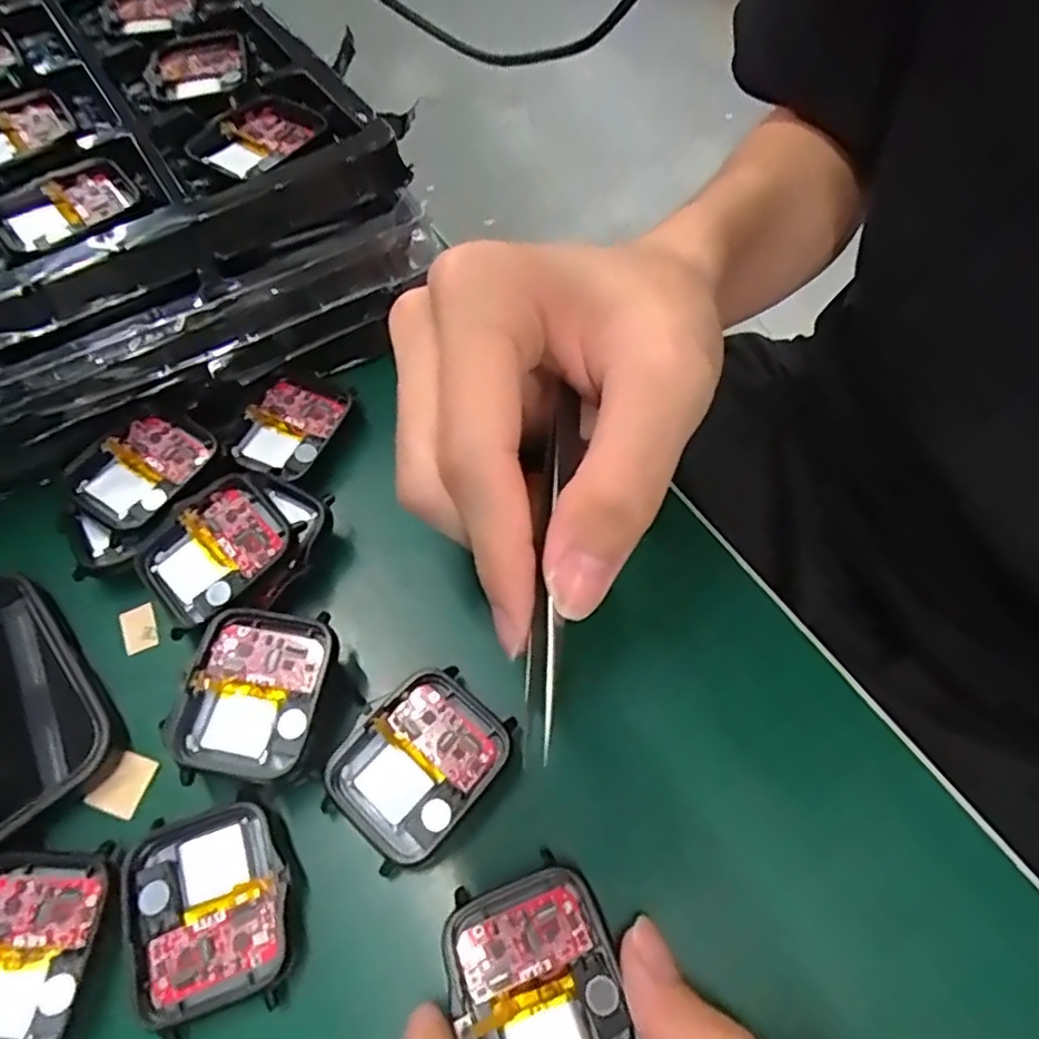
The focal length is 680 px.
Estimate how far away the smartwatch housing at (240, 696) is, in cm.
18.5
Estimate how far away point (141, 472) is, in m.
0.218
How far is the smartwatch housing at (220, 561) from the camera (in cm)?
20.8
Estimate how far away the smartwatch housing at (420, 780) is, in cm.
18.1
